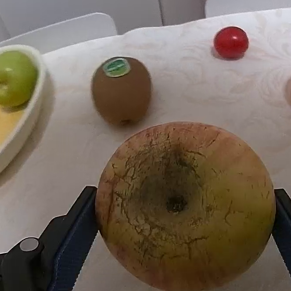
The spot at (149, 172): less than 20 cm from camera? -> yes
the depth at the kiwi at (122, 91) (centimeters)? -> It's roughly 19.0 cm from the lens.
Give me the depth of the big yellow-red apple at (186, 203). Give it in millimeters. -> Looks like 86 mm.
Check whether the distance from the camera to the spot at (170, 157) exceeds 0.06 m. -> yes
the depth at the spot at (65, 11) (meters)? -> Approximately 1.062 m.
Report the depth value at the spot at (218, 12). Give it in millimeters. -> It's 267 mm away.
